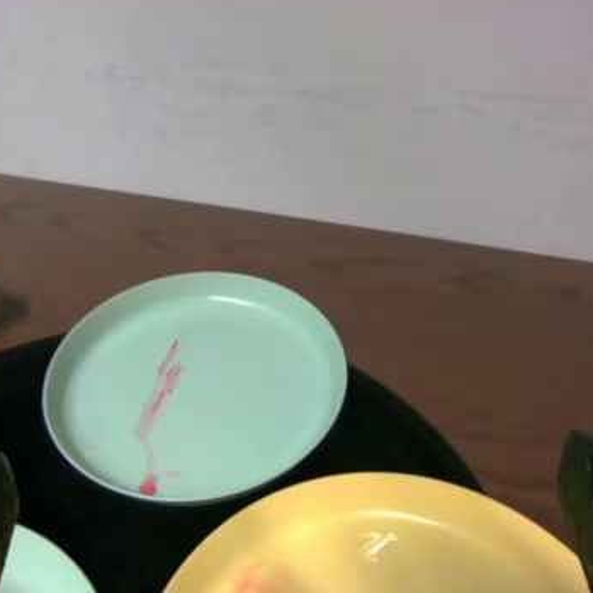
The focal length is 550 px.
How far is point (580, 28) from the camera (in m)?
0.478
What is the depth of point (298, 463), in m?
0.296
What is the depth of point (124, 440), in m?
0.316
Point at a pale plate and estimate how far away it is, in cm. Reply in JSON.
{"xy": [197, 374], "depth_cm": 35.3}
